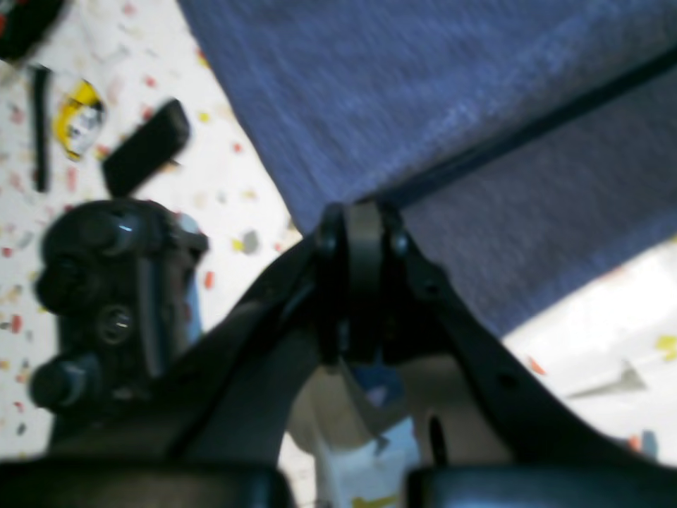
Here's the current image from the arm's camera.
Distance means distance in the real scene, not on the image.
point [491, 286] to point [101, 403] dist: 0.167 meters.
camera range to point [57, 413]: 0.170 meters.
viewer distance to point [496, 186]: 0.147 meters.
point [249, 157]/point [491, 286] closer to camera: Point [491, 286].
